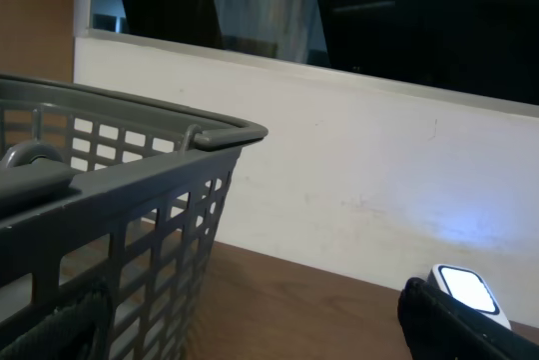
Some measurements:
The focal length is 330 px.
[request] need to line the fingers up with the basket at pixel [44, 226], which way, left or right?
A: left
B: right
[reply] A: left
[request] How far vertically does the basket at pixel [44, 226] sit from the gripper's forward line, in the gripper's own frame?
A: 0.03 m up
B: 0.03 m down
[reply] A: 0.03 m up
